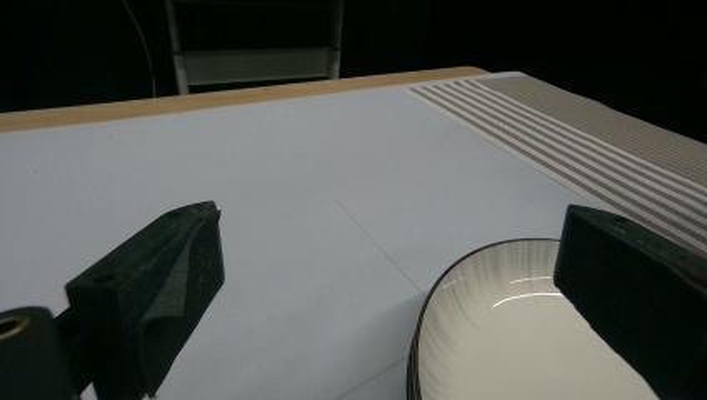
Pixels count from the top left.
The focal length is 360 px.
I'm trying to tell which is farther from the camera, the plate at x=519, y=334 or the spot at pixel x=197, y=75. spot at pixel x=197, y=75
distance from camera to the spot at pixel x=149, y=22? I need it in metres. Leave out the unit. 1.40
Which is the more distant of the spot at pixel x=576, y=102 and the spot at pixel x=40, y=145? spot at pixel x=576, y=102
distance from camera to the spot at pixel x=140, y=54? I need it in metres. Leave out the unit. 1.43
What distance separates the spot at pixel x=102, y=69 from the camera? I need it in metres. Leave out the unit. 1.39
